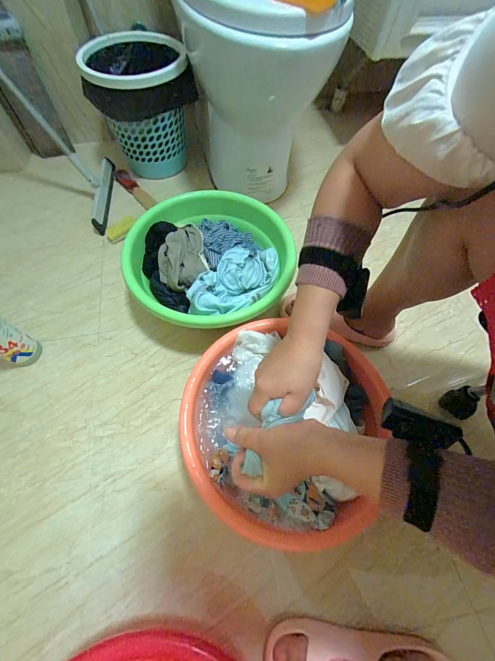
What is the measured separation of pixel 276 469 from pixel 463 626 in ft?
1.424

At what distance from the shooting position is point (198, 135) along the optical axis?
30.79 inches

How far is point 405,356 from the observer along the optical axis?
0.638 m

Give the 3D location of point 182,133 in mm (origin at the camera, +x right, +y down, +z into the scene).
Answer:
(-186, -558, 762)

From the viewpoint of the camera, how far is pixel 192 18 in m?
0.499

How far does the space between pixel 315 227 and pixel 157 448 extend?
47.1cm

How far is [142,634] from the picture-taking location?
319 millimetres

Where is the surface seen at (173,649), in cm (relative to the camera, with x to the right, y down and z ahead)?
(-8.5, 36.5, 31.4)

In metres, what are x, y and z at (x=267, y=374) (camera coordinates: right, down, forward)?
(0.024, 0.054, 0.341)

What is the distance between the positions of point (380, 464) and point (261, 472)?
12.3 centimetres

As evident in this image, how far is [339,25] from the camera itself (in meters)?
0.465

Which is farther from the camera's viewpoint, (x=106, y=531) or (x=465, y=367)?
(x=465, y=367)

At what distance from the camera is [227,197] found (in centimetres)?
65.1

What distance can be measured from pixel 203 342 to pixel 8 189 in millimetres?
789

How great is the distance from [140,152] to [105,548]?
36.45 inches

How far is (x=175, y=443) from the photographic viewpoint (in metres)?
0.525

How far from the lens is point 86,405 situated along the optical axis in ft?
1.790

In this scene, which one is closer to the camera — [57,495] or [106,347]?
[57,495]

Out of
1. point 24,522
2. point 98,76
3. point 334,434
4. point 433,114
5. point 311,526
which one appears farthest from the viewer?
point 98,76

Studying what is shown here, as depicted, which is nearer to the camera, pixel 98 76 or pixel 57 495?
pixel 57 495

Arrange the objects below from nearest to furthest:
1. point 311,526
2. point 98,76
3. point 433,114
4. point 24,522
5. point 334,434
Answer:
1. point 433,114
2. point 334,434
3. point 311,526
4. point 24,522
5. point 98,76

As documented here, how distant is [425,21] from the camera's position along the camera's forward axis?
0.647 m

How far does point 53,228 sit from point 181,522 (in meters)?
0.795
